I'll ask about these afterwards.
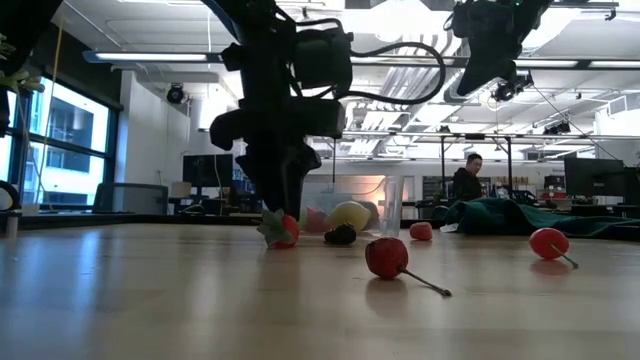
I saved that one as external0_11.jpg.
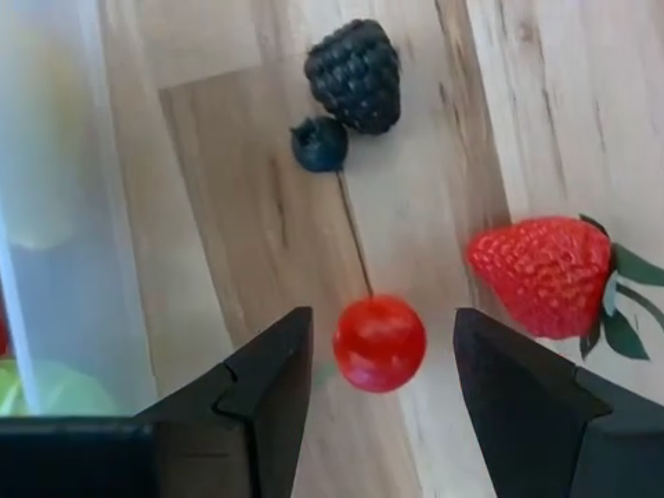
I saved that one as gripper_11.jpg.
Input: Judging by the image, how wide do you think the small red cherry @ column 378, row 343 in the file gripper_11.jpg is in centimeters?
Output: 2.3 centimeters
